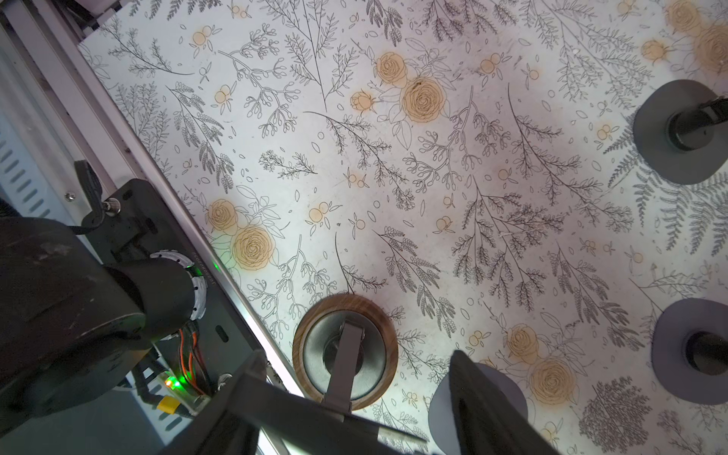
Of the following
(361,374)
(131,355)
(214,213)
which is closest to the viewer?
(131,355)

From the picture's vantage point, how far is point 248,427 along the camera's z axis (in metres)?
0.08

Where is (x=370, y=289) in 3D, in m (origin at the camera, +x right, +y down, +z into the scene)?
(0.010, 0.057, 0.234)

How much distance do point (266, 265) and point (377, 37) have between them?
225 mm

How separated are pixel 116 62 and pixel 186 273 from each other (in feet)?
0.69

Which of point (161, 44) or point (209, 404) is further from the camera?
point (161, 44)

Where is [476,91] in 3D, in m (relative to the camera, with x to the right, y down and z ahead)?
(0.108, -0.113, 0.235)

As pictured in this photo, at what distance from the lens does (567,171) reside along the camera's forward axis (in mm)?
230

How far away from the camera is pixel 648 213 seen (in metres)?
0.23

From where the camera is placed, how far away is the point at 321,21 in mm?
242

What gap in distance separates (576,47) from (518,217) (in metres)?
0.16

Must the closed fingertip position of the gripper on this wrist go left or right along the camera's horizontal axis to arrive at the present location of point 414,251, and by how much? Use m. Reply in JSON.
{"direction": "right", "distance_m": 0.050}

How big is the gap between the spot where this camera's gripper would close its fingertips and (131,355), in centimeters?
13.9

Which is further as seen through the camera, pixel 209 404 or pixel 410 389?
pixel 410 389

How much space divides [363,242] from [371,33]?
18.4cm

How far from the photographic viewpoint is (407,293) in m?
0.23

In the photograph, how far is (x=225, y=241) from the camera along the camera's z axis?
0.786ft

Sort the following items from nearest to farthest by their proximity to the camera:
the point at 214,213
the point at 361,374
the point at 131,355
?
the point at 131,355, the point at 361,374, the point at 214,213

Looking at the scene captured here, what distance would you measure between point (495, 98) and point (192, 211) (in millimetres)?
300

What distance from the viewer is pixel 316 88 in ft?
0.79

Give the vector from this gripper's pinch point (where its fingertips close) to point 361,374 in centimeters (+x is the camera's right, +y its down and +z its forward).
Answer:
(0.1, 7.1, 12.4)

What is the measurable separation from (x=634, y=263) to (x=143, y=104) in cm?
47.5

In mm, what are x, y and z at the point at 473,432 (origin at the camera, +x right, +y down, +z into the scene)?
(34, 58, 75)

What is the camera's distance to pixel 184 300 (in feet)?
0.67

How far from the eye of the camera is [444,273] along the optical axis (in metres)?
0.23

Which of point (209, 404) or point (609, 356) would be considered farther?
point (609, 356)

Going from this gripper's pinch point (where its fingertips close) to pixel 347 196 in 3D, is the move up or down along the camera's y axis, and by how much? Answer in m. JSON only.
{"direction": "up", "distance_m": 0.074}
